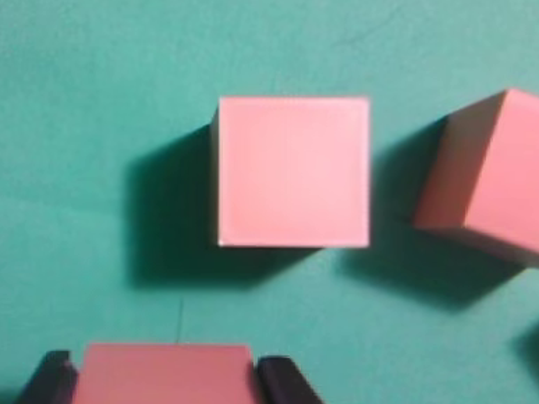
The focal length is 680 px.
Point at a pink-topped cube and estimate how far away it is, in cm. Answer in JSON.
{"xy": [288, 155], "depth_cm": 13.9}
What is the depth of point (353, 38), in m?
0.17
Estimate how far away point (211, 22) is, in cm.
16.9
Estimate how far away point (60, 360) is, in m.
0.12
